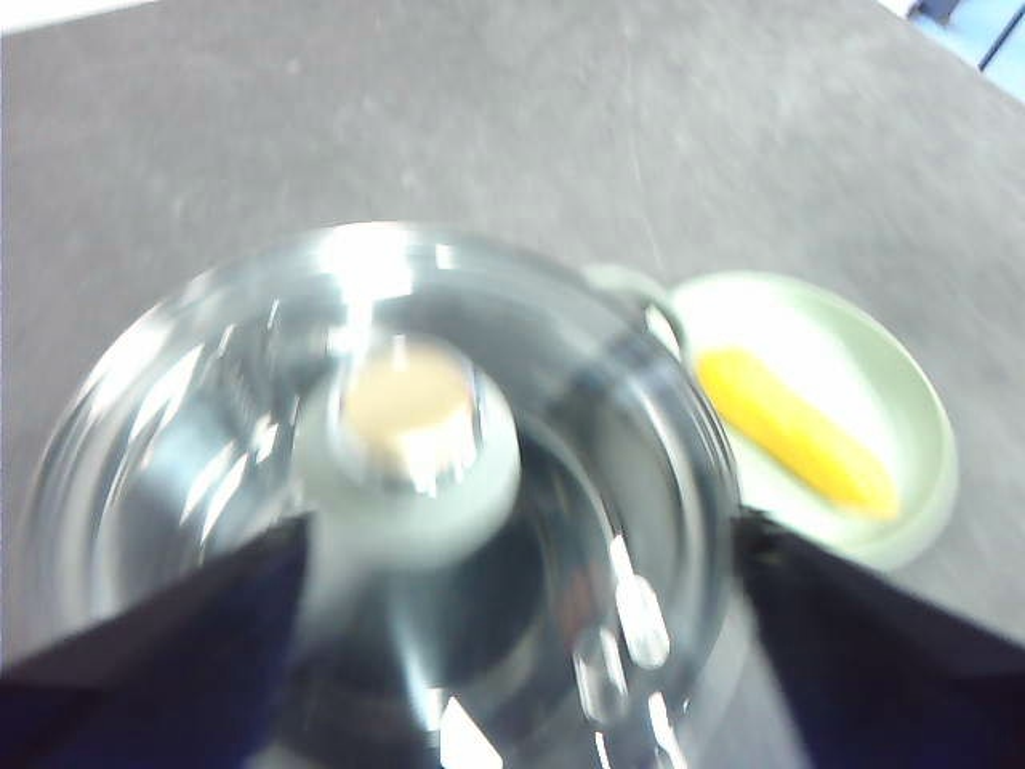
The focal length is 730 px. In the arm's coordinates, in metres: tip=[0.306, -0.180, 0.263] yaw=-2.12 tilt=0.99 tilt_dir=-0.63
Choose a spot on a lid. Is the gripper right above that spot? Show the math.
Lid: at (503, 463)
Going straight down, the gripper lands at: (475, 725)
Gap right in the image: about 0.001 m
Gap up in the image: about 0.057 m
Image right, in the arm's axes = (cos(yaw), sin(yaw)) = (cos(-2.12), sin(-2.12)) = (-0.522, -0.853)
Image up, in the arm's axes = (-sin(yaw), cos(yaw)) = (0.853, -0.522)
Move = gap right * image right + gap up * image up = 0.001 * (-0.522, -0.853) + 0.057 * (0.853, -0.522) = (0.048, -0.031) m
Goal = tip + move = (0.306, -0.180) + (0.048, -0.031) = (0.354, -0.211) m
Length of the move = sqrt(0.048^2 + (-0.031)^2) = 0.057 m
Lined up (within 0.02 m)? 0.057 >= 0.02, so no
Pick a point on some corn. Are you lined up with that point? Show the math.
Corn: at (806, 441)
Going straight down, the gripper lands at: (475, 725)
Gap right in the image: about 0.185 m
Gap up in the image: about 0.159 m
Image right, in the arm's axes = (cos(yaw), sin(yaw)) = (cos(-2.12), sin(-2.12)) = (-0.522, -0.853)
Image up, in the arm's axes = (-sin(yaw), cos(yaw)) = (0.853, -0.522)
Move = gap right * image right + gap up * image up = 0.185 * (-0.522, -0.853) + 0.159 * (0.853, -0.522) = (0.039, -0.241) m
Goal = tip + move = (0.306, -0.180) + (0.039, -0.241) = (0.345, -0.421) m
Length of the move = sqrt(0.039^2 + (-0.241)^2) = 0.244 m
Lined up (within 0.02 m)? 0.244 >= 0.02, so no
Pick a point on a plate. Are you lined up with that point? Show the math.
Plate: at (841, 361)
Going straight down, the gripper lands at: (475, 725)
Gap right in the image: about 0.239 m
Gap up in the image: about 0.239 m
Image right, in the arm's axes = (cos(yaw), sin(yaw)) = (cos(-2.12), sin(-2.12)) = (-0.522, -0.853)
Image up, in the arm's axes = (-sin(yaw), cos(yaw)) = (0.853, -0.522)
Move = gap right * image right + gap up * image up = 0.239 * (-0.522, -0.853) + 0.239 * (0.853, -0.522) = (0.079, -0.329) m
Goal = tip + move = (0.306, -0.180) + (0.079, -0.329) = (0.385, -0.509) m
Length of the move = sqrt(0.079^2 + (-0.329)^2) = 0.338 m
Lined up (within 0.02 m)? 0.338 >= 0.02, so no
